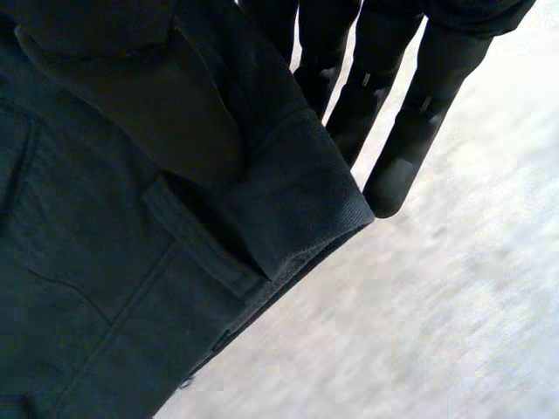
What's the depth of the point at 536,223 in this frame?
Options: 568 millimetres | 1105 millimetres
568 millimetres
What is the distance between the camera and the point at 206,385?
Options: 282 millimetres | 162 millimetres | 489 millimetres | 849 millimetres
489 millimetres
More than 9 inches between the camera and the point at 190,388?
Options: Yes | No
Yes
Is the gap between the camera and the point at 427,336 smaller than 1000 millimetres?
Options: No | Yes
Yes
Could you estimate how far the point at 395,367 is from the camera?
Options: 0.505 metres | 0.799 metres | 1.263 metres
0.505 metres
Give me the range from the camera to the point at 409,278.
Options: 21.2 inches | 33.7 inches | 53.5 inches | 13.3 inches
21.2 inches
